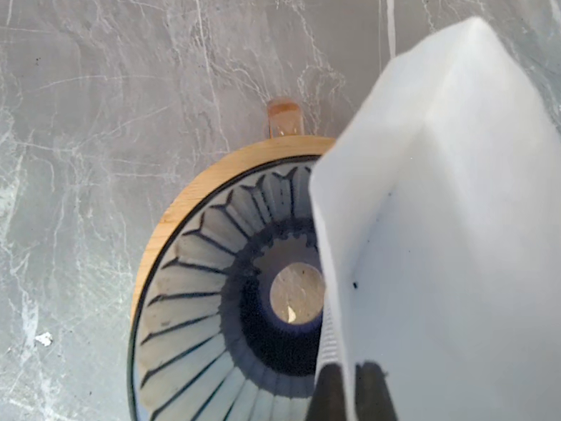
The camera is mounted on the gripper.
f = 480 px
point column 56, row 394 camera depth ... 0.29 m.
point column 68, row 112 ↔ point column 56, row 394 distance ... 0.14 m.
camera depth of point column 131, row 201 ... 0.29 m.
